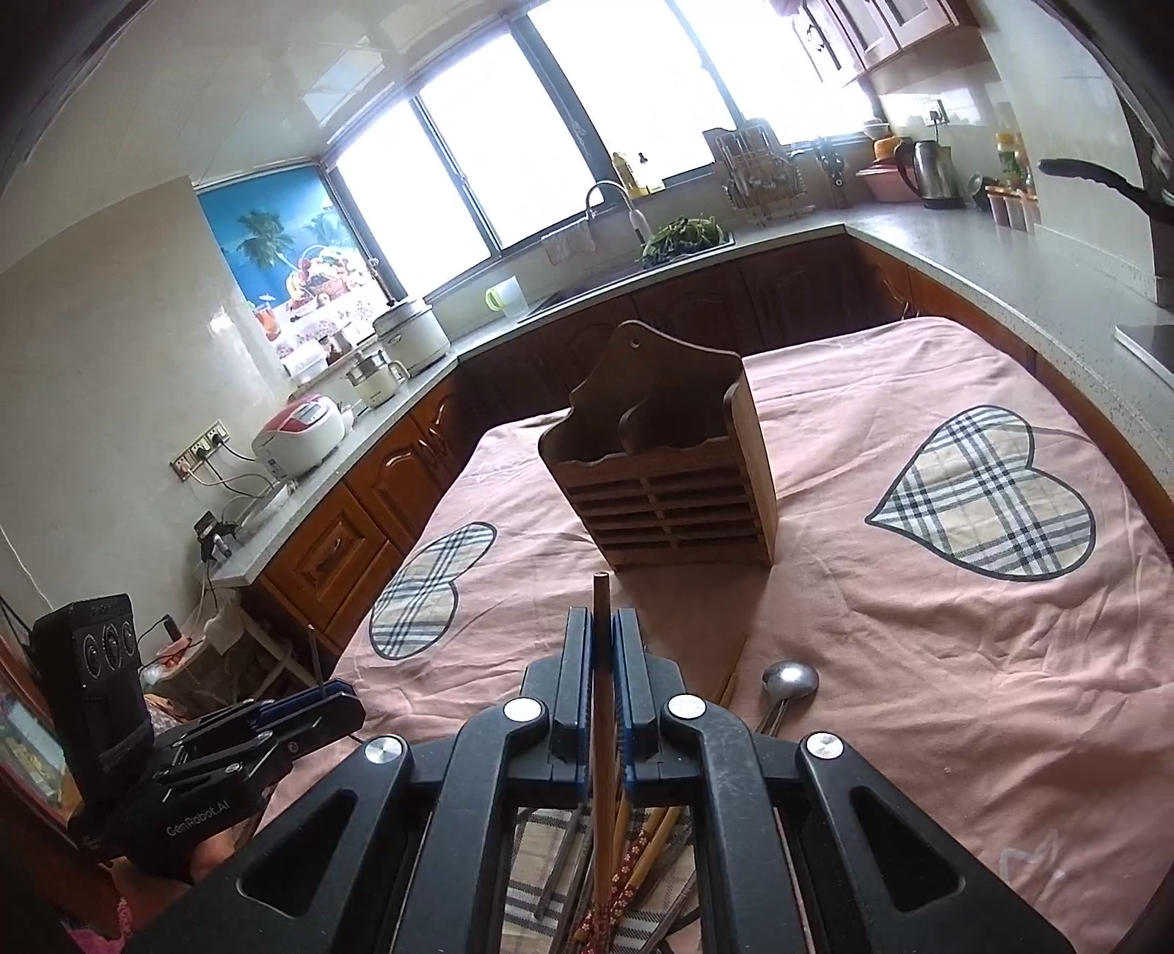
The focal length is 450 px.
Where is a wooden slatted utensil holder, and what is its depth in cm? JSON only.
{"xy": [658, 452], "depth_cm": 28.7}
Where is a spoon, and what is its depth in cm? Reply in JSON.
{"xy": [789, 680], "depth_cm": 23.2}
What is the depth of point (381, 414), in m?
1.379
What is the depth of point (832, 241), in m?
0.998
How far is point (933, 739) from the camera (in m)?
0.160
